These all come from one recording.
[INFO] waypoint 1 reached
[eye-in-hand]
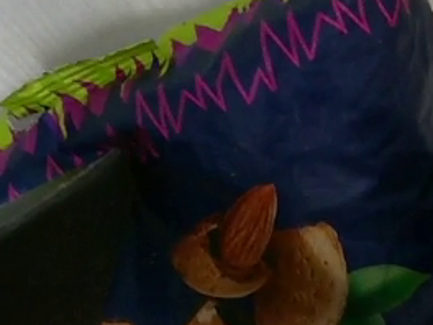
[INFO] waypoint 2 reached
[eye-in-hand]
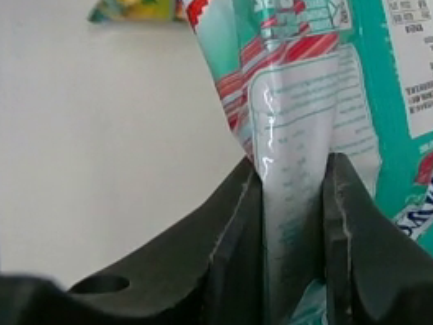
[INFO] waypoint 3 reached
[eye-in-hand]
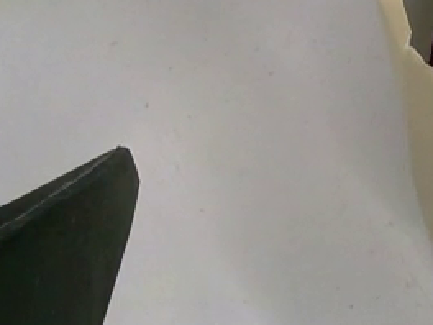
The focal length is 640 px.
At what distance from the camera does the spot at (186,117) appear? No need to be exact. about 49 cm
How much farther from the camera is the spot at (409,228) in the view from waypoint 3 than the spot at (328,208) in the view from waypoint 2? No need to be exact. 30 cm
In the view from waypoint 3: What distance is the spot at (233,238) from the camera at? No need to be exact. about 45 cm
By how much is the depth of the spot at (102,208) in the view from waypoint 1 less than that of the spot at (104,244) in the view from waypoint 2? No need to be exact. 34 cm
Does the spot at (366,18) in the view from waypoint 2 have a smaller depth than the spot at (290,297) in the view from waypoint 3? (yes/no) yes
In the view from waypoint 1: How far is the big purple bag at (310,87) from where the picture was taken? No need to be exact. about 12 cm
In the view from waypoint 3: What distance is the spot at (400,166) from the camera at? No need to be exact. about 42 cm
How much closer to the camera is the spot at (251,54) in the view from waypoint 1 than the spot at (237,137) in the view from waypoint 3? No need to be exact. 34 cm
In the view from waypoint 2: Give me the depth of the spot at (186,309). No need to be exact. about 7 cm
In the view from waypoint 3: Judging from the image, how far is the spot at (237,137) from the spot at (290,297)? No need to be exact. about 12 cm
